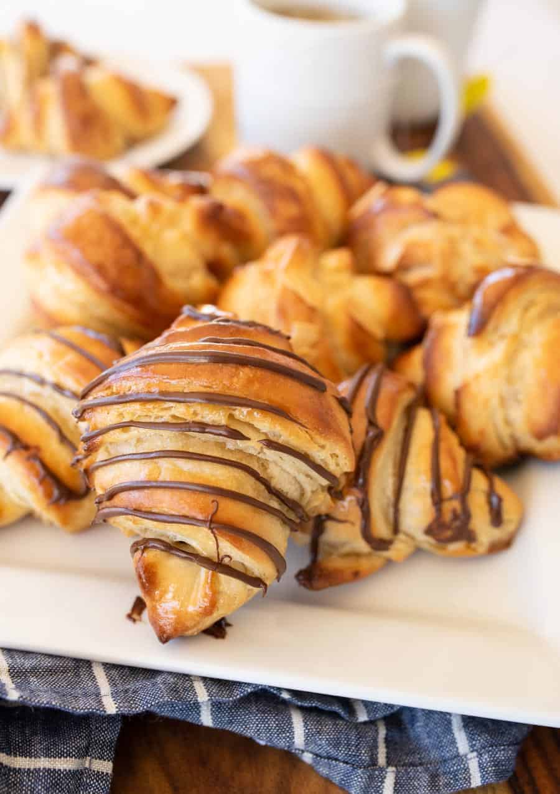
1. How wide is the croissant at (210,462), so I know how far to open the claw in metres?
0.079m.
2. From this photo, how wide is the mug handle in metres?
0.035m.
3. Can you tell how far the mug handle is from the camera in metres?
0.514m.
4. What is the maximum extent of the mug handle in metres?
0.066m.
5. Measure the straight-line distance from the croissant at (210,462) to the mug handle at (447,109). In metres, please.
0.249m.
